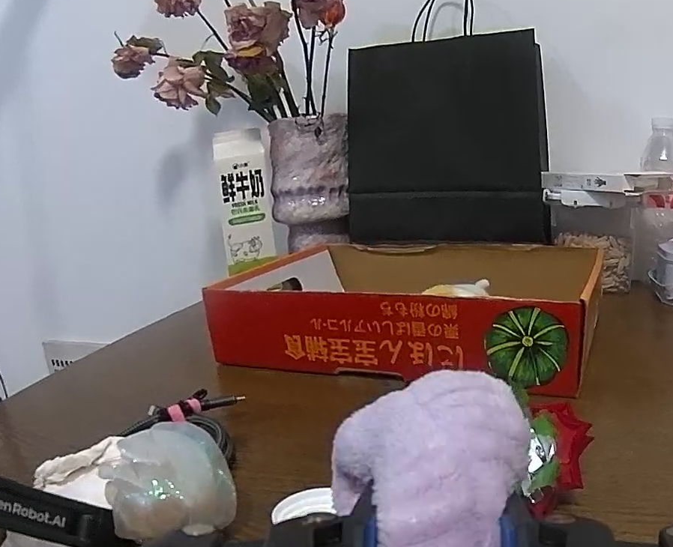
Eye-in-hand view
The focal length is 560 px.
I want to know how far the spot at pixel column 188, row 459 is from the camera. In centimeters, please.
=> About 24.4 centimeters.
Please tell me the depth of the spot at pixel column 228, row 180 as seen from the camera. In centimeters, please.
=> About 76.0 centimeters.
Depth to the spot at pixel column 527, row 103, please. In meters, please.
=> About 0.603 meters.
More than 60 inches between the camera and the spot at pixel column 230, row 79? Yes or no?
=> No.
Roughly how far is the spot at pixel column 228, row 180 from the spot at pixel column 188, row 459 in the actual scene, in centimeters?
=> About 56.4 centimeters.
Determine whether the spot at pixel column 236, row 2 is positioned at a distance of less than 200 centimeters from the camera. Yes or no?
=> Yes.
